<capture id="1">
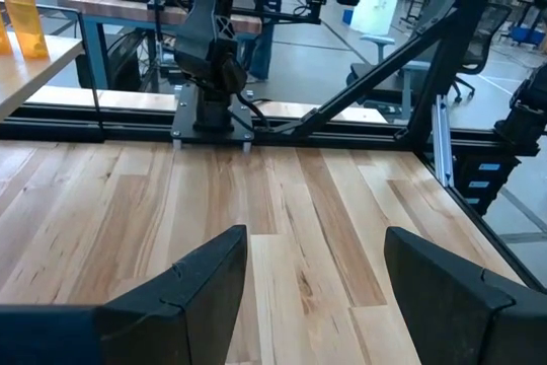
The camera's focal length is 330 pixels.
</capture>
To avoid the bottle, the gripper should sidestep right.
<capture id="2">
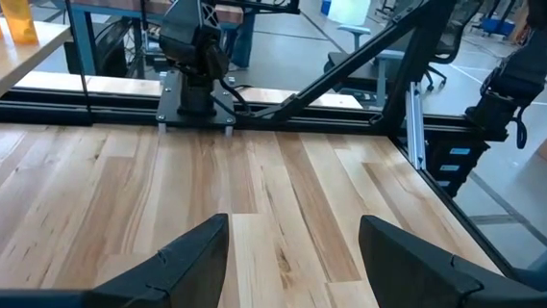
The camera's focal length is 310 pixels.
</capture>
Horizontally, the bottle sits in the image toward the left.
